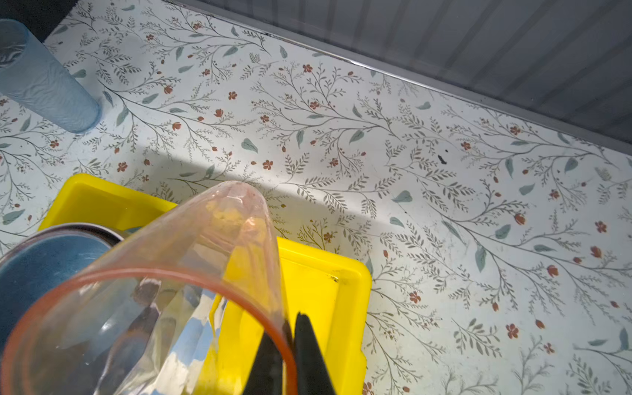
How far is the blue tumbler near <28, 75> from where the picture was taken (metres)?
0.268 metres
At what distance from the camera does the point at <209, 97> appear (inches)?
16.5 inches
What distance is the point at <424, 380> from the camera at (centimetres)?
33.8 centimetres
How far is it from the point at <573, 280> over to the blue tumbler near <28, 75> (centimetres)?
76.6 centimetres
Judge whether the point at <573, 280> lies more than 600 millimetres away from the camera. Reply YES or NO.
NO
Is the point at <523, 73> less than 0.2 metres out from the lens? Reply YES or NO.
NO
